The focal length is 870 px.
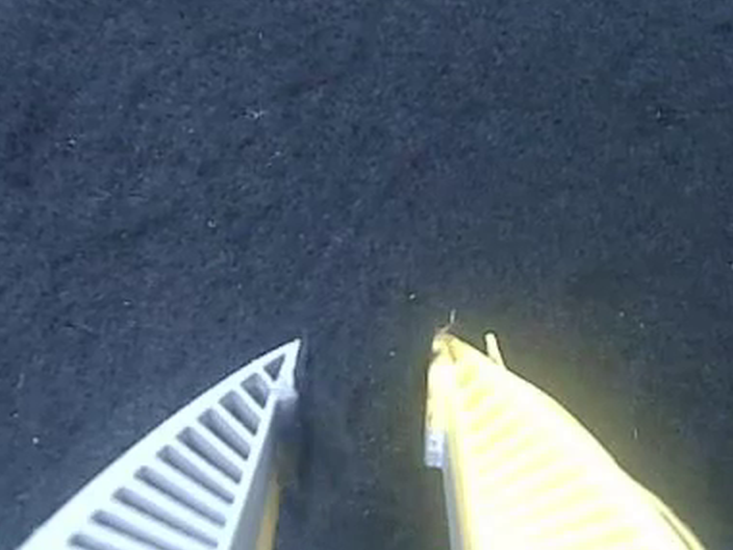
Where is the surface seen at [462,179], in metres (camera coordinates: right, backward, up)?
(0.022, -0.201, 0.022)

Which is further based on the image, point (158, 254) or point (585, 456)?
point (158, 254)

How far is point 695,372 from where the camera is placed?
0.188 metres

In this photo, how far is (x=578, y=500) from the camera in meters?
0.094

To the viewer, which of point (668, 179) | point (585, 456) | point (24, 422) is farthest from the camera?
point (668, 179)

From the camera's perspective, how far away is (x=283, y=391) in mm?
128

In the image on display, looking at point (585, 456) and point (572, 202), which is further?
point (572, 202)

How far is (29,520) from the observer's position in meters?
0.163

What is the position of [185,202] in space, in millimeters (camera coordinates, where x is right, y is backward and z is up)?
(-39, -191, 16)

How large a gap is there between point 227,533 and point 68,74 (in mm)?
137

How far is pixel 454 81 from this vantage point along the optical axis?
21.2 cm

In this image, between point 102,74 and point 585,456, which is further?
point 102,74

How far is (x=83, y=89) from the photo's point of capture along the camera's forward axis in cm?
19.9

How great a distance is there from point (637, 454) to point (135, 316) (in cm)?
10.6

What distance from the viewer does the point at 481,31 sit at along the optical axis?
21.9cm

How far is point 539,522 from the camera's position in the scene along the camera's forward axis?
93 mm

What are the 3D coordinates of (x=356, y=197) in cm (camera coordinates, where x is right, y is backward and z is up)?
(-0.2, -19.6, 1.8)

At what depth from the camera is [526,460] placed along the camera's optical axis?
0.104m

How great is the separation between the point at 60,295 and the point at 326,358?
2.16 inches

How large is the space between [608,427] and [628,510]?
94 mm

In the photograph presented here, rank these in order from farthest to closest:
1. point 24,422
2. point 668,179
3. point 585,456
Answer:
1. point 668,179
2. point 24,422
3. point 585,456

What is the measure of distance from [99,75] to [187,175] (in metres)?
0.033
